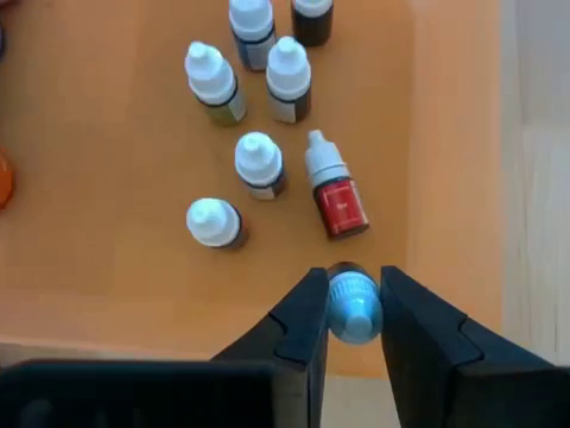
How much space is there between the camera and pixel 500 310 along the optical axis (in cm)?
16.0

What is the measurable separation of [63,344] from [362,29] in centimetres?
19.6

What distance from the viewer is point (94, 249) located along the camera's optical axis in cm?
17.2

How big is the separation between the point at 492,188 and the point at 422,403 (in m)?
0.132

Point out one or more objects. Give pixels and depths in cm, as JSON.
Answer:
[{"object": "orange tray", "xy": [103, 250], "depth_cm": 17.2}, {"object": "red-bodied bottle", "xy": [333, 188], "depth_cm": 15.4}, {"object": "small blue bottle", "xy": [353, 306], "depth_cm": 8.8}]

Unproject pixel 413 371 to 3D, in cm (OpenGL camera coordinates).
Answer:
(2.5, -3.0, -7.2)

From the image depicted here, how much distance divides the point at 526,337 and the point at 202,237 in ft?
0.464

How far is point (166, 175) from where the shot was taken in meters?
0.177

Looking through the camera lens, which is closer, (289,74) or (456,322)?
(456,322)

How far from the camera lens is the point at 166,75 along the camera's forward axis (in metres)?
0.186

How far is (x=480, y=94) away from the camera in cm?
17.8

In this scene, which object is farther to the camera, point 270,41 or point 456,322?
point 270,41

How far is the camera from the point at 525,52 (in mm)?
180

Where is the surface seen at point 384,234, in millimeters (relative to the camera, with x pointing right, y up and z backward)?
(44, -9, -168)

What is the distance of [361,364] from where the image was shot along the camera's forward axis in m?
0.158

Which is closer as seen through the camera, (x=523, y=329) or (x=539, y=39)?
(x=523, y=329)

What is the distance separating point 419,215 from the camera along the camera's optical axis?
0.169 m

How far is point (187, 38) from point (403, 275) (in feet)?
0.513
